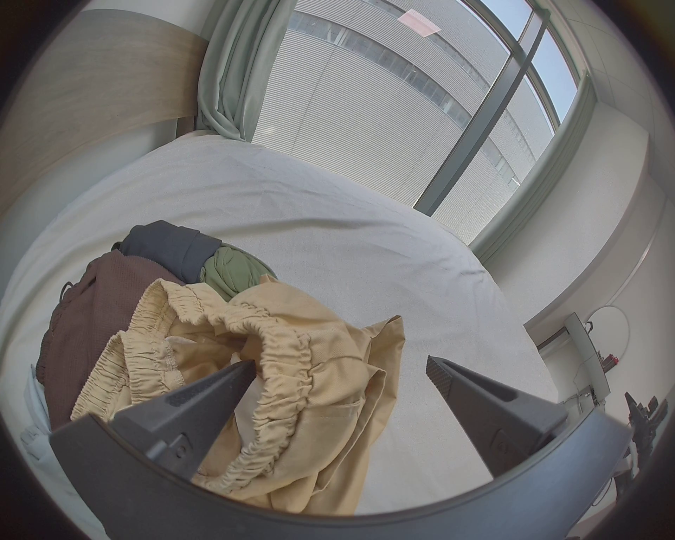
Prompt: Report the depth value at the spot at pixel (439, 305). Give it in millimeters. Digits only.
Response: 450

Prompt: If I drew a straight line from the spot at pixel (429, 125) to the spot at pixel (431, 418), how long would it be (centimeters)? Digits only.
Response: 146.5

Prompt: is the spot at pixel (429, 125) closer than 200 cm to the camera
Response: yes

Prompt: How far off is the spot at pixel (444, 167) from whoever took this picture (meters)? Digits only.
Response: 1.128

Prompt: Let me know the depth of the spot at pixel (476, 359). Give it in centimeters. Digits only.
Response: 36.3

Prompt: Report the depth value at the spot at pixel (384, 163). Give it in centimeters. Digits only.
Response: 109.9

